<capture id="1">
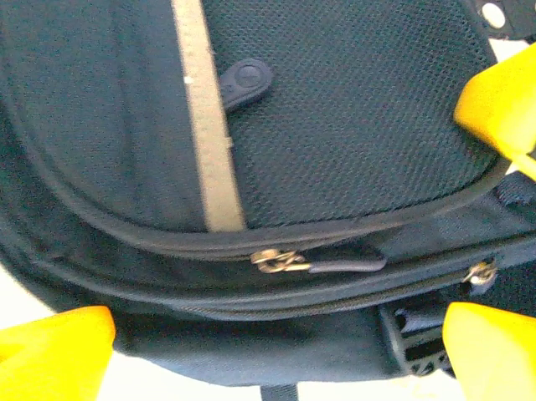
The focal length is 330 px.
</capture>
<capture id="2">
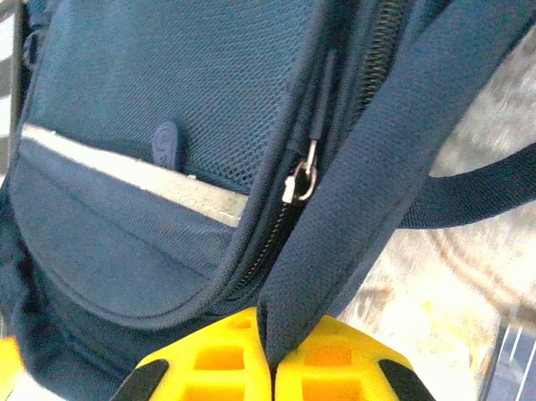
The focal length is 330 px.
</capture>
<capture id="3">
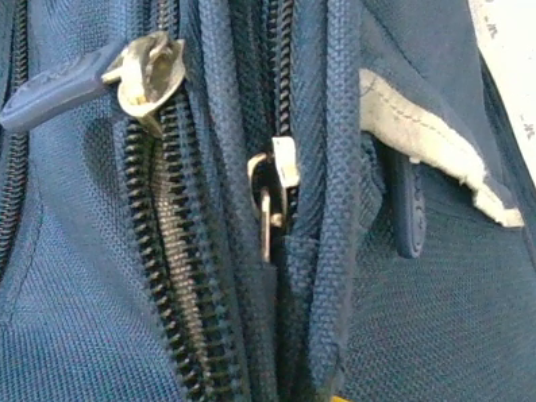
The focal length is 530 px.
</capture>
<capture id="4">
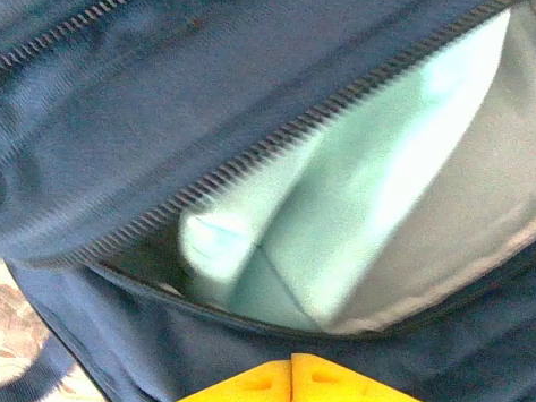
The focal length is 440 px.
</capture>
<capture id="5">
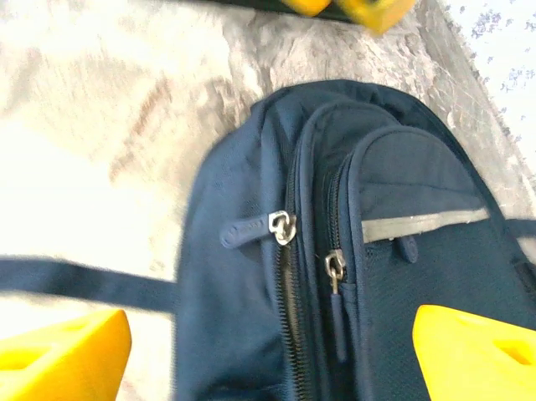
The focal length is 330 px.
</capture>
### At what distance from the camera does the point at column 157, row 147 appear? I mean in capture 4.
0.110 m.

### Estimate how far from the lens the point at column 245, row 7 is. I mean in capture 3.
0.086 m.

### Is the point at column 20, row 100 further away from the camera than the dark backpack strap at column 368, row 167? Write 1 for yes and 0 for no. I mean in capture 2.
1

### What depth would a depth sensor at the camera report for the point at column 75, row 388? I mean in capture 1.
0.077 m.

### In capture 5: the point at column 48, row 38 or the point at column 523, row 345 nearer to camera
The point at column 523, row 345.

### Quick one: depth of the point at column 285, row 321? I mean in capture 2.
0.066 m.

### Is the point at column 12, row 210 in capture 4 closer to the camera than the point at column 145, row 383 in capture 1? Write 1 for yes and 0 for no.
1

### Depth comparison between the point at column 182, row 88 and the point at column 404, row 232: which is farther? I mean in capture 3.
The point at column 404, row 232.

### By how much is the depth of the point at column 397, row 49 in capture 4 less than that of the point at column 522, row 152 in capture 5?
0.380 m.

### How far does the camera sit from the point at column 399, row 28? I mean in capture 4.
0.108 m.

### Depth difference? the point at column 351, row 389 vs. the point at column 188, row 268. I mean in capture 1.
0.088 m.

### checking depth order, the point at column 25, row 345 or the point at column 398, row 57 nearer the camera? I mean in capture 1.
The point at column 25, row 345.

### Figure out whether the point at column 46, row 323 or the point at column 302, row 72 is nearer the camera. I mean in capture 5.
The point at column 46, row 323.

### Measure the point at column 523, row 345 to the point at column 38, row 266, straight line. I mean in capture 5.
0.261 m.

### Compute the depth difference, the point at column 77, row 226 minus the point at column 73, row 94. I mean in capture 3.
0.041 m.

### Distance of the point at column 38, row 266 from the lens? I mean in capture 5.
0.221 m.

